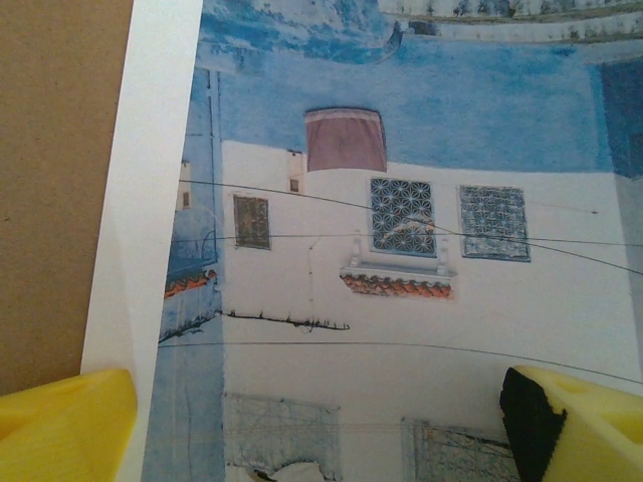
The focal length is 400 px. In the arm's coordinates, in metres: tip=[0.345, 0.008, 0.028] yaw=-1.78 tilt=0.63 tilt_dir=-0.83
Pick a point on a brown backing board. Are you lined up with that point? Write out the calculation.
Brown backing board: pixel (61, 47)
Going straight down, the gripper lands at: (311, 380)
Offset right in the picture ~ -0.058 m
Offset up in the picture ~ 0.081 m
Picture right, in the arm's axes = (cos(yaw), sin(yaw)) = (cos(-1.78), sin(-1.78)) = (-0.208, -0.978)
Picture up, in the arm's axes = (-sin(yaw), cos(yaw)) = (0.978, -0.208)
Move = offset right * picture right + offset up * picture up = -0.058 * (-0.208, -0.978) + 0.081 * (0.978, -0.208) = (0.091, 0.040) m
Target = tip + move = (0.345, 0.008) + (0.091, 0.040) = (0.436, 0.048) m
Length of the move = sqrt(0.091**2 + 0.040**2) = 0.099 m
Lined up (within 0.02 m)? 0.099 >= 0.02, so no
